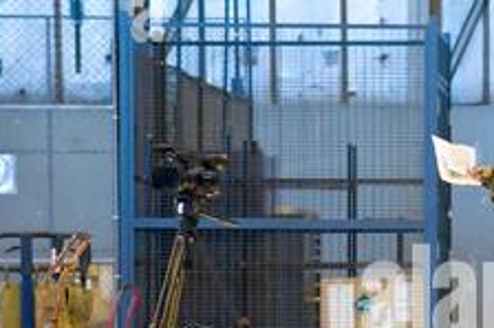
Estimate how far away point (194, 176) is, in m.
18.638
